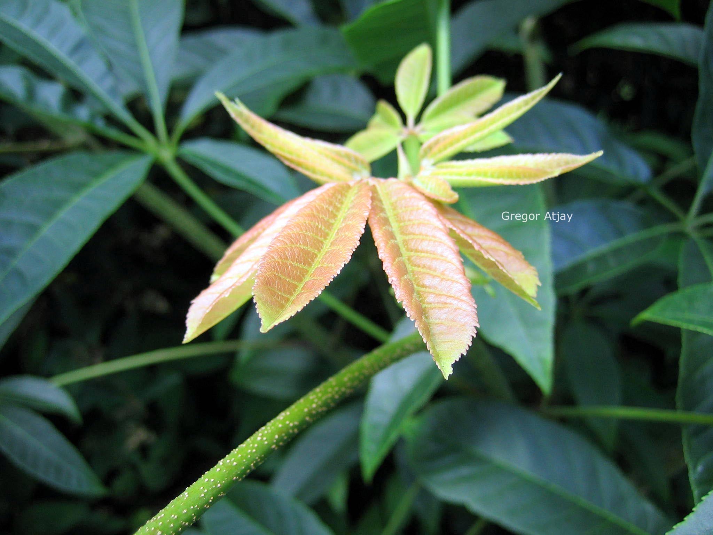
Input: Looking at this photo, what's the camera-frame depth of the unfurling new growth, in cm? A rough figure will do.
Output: ~18 centimeters.
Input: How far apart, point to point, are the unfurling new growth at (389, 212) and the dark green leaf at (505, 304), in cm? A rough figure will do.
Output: ~10 centimeters.
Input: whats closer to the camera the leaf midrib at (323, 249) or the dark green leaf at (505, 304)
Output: The leaf midrib.
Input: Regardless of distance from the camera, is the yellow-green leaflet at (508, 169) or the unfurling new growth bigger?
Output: The unfurling new growth.
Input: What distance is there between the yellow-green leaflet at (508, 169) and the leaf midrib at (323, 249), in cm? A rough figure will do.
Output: ~5 centimeters.
